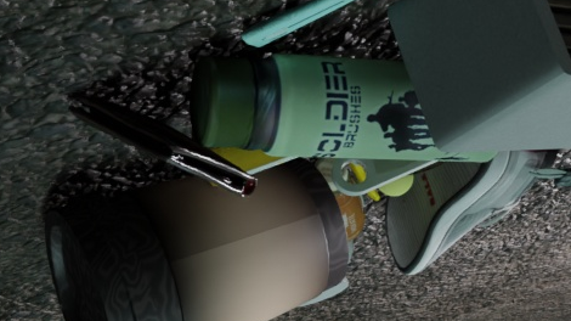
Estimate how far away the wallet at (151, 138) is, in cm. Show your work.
Edges: (70, 97), (256, 187)
Physical size across the view ~ 15.1 cm
Size in pixels = sqrt((256 - 70)**2 + (187 - 97)**2) = 207 px
Focal length ~ 1110 px
Distance = focal length * physical size / size in pixels = 1110 * 15.1 / 207 = 81.0 cm
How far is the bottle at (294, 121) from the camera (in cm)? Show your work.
Edges: (189, 111), (416, 102)
Physical size across the view ~ 18.5 cm
Size in pixels = sqrt((416 - 189)**2 + (111 - 102)**2) = 227 px
Distance = focal length * physical size / size in pixels = 1110 * 18.5 / 227 = 90.5 cm
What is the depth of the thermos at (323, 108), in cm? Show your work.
Edges: (203, 145), (492, 155)
Physical size across the view ~ 21.6 cm
Size in pixels = sqrt((492 - 203)**2 + (155 - 145)**2) = 289 px
Distance = focal length * physical size / size in pixels = 1110 * 21.6 / 289 = 83.0 cm
